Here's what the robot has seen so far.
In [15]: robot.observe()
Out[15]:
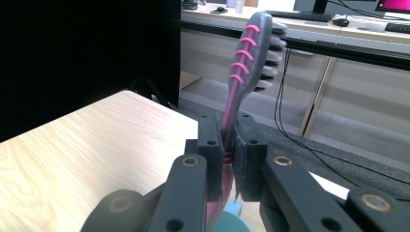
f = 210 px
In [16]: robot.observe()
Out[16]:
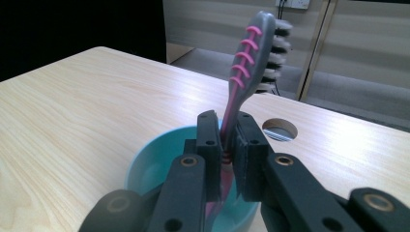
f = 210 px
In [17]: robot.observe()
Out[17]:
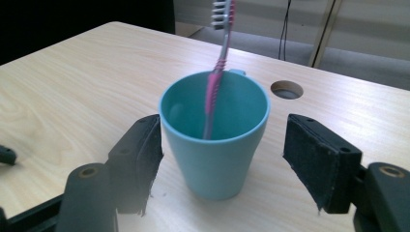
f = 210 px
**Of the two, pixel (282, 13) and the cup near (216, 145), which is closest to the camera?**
the cup near (216, 145)

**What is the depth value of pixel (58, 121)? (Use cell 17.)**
31.1 centimeters

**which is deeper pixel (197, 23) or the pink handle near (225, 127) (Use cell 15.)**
pixel (197, 23)

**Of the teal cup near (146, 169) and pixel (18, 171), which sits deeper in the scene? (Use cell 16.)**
pixel (18, 171)

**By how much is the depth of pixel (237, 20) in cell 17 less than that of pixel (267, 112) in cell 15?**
24.0 centimeters

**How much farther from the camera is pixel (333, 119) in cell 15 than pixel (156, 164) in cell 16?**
154.4 centimeters

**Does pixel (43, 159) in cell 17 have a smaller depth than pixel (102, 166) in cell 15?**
yes

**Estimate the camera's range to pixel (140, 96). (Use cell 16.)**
39.0 centimeters

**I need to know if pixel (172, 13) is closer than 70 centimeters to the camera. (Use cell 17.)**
no

